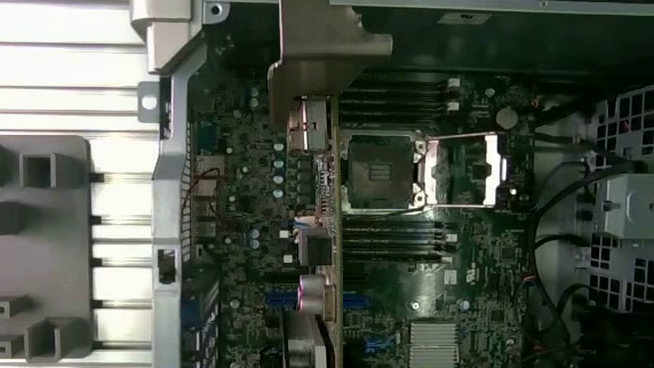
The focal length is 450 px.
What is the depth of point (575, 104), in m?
0.42
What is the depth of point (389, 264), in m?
0.41
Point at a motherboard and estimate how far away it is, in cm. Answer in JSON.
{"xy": [433, 274], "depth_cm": 41.1}
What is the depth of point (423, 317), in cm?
41.3
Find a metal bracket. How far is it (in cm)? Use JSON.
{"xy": [327, 48], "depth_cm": 10.5}
